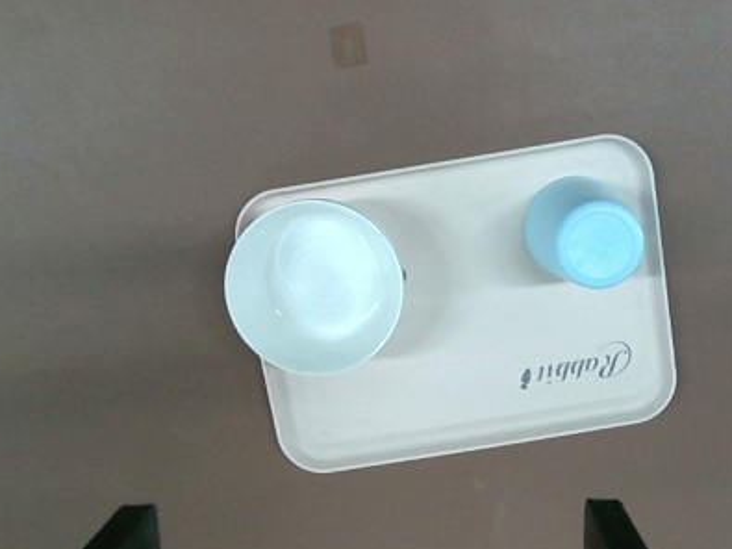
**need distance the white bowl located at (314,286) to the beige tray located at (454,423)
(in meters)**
That's roughly 0.153 meters.

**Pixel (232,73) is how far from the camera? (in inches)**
Roughly 20.4 inches.

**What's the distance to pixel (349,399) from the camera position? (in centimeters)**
55.9 centimeters or so.

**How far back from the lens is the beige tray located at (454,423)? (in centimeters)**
It's 55.6 centimeters away.

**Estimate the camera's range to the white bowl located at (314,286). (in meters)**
The camera is 0.525 meters from the white bowl located at (314,286).

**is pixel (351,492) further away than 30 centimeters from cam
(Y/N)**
Y

